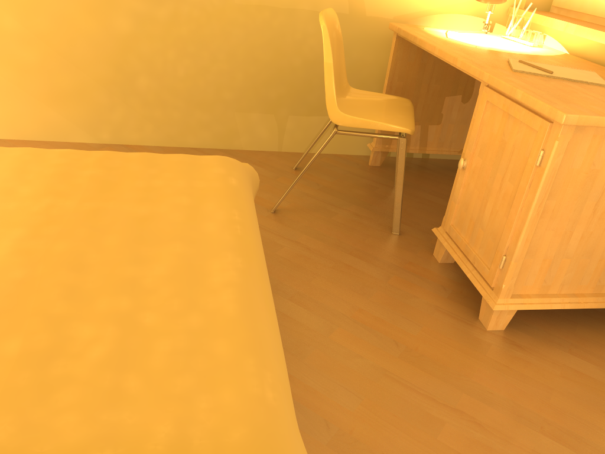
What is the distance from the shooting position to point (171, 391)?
0.77 m

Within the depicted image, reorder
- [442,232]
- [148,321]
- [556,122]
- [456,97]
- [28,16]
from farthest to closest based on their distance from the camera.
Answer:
[456,97], [28,16], [442,232], [556,122], [148,321]

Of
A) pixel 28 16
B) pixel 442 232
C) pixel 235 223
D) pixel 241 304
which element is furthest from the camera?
pixel 28 16

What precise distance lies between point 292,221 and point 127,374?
141 centimetres

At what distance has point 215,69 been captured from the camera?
2.56m

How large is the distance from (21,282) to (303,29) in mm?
1981

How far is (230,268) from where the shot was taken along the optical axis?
1062 millimetres

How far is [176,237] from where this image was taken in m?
1.14

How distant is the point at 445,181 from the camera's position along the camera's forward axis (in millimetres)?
2744

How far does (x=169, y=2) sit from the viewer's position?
2.38m

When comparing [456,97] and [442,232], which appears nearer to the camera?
[442,232]

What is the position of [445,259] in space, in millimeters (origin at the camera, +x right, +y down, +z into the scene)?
(544, 123, 1998)

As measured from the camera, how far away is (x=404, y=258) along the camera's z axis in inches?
79.1

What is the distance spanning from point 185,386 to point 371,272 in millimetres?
1198

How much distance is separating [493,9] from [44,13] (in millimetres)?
2143

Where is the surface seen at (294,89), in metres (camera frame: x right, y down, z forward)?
(-0.04, -0.70, 2.68)

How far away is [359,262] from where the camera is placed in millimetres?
1945

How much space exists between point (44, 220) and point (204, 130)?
1.64 metres

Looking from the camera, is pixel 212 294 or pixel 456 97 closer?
pixel 212 294

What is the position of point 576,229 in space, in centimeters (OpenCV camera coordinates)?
(82, 1, 156)

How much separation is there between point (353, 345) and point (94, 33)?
1856mm

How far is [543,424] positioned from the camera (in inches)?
53.6

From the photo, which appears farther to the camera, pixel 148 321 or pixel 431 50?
pixel 431 50
